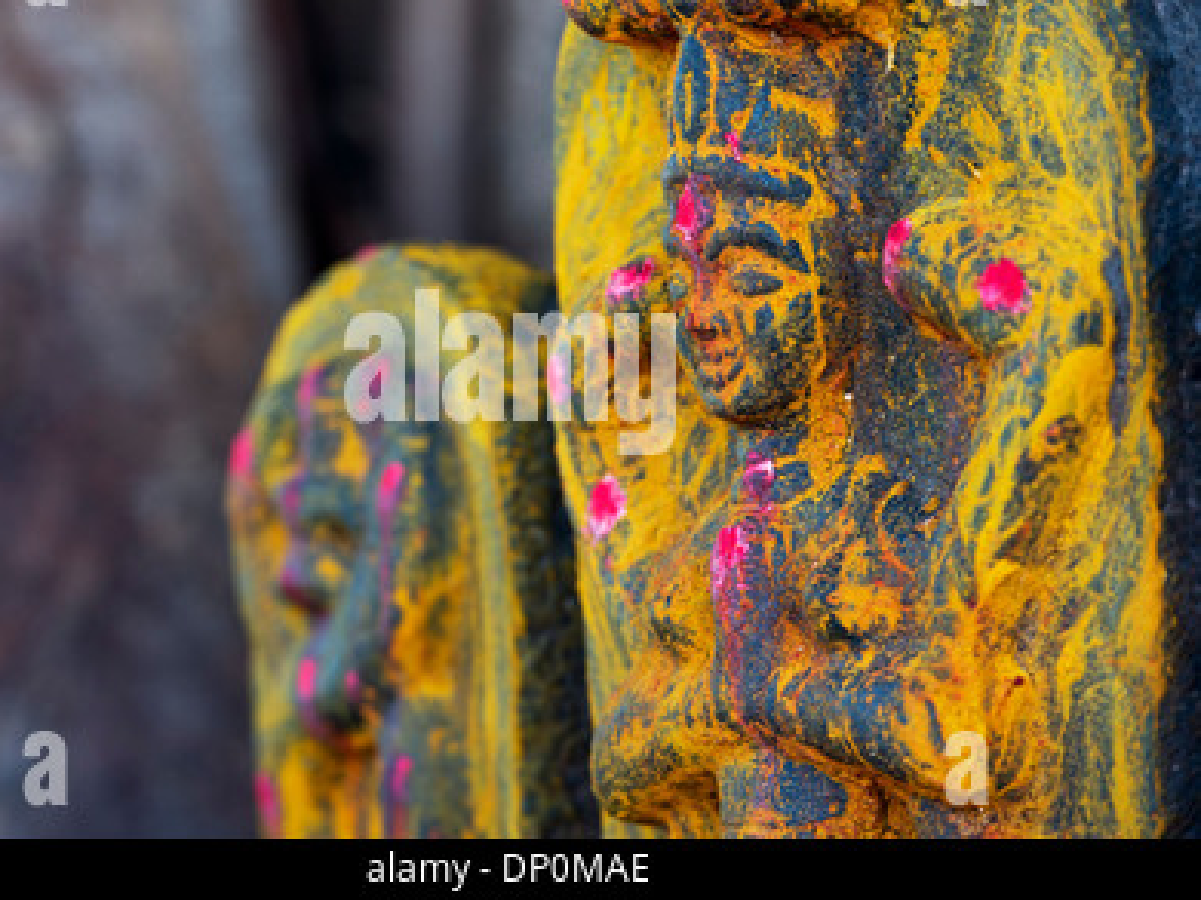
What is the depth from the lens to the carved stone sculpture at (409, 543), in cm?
122.3
